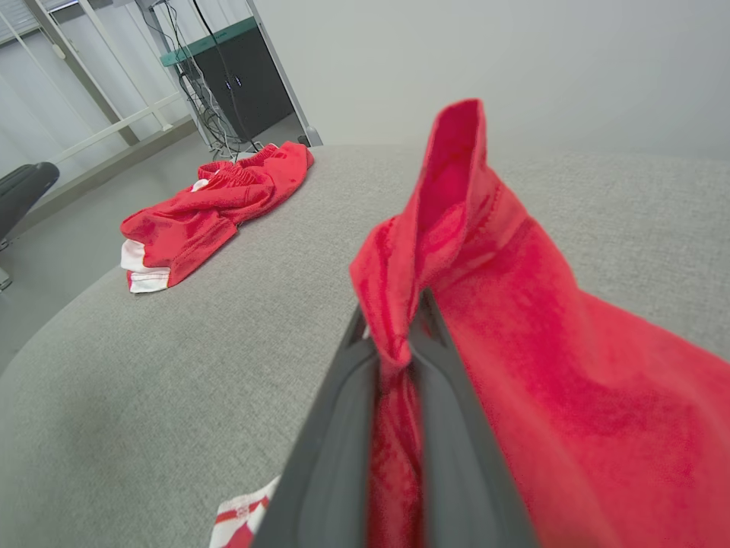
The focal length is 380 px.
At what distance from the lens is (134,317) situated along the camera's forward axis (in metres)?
0.34

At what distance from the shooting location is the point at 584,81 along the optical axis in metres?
0.49

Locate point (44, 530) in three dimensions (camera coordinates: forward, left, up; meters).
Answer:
(0.218, 0.183, -0.147)

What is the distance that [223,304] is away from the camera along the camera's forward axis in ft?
0.98

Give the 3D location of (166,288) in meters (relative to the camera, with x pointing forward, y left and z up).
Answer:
(0.356, 0.182, -0.013)

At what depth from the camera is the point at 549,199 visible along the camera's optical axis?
0.825 feet

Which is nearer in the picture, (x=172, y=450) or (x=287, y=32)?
(x=172, y=450)

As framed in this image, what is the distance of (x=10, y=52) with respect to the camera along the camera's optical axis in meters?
2.38

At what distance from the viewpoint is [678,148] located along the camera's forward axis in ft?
1.50

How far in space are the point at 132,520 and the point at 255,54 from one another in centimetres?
206.3

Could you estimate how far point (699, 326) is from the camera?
145 millimetres

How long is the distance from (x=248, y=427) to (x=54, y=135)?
11.261 ft

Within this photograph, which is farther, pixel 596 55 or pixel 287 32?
pixel 287 32

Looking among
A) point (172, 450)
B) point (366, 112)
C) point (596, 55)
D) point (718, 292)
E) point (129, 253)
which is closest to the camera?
point (718, 292)

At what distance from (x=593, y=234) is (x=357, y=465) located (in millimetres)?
211

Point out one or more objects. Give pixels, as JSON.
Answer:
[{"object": "pinched cloth", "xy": [440, 228]}]

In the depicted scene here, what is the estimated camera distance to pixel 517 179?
0.29m

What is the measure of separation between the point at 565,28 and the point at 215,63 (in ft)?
5.84
